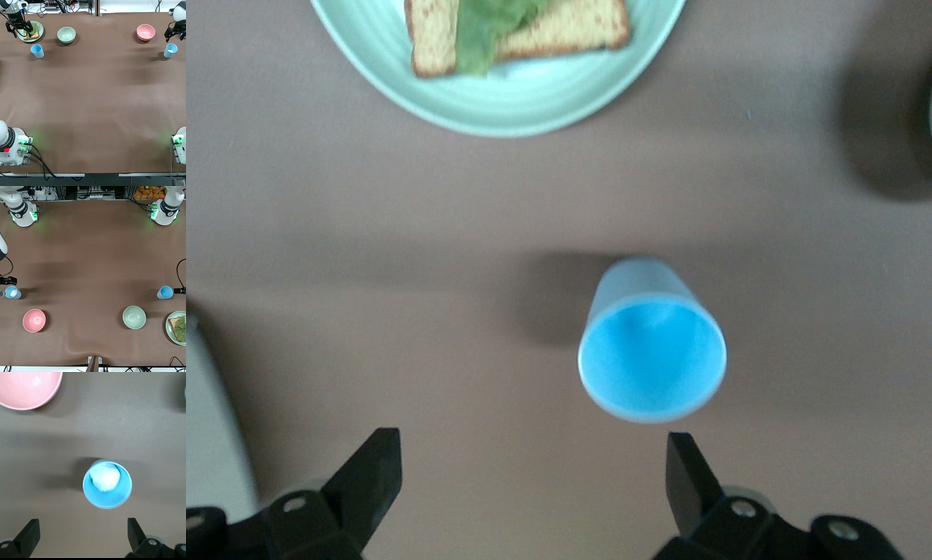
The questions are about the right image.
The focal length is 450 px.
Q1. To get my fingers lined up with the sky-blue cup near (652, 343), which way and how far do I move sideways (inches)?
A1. right 2.8 in

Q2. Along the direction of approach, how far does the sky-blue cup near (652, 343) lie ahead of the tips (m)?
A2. 0.143 m

